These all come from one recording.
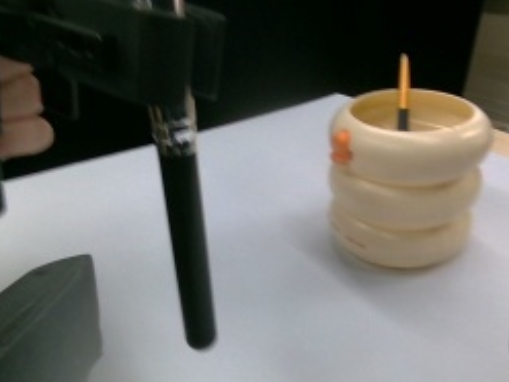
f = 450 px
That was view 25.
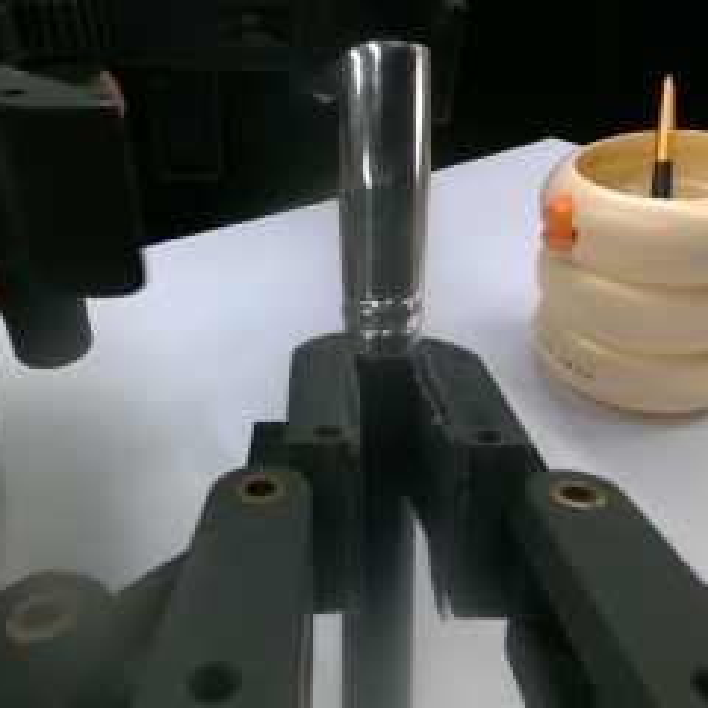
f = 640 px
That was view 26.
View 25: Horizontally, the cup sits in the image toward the right.
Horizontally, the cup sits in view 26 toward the right.
